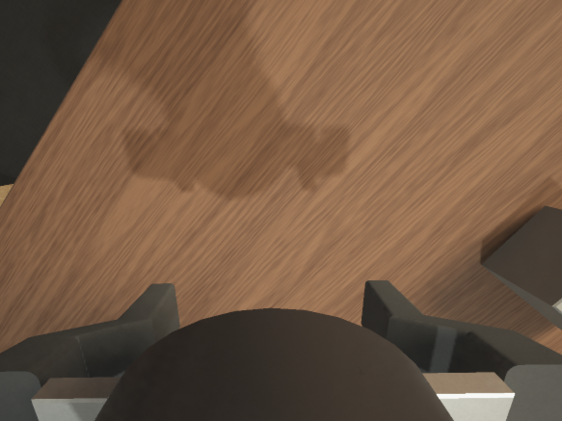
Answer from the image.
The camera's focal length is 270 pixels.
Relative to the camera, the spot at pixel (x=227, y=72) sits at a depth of 170 mm.
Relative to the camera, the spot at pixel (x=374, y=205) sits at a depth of 195 mm.
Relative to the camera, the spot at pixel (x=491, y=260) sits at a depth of 205 mm.
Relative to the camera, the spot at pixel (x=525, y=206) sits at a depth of 200 mm.
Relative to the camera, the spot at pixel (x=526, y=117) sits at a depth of 185 mm.
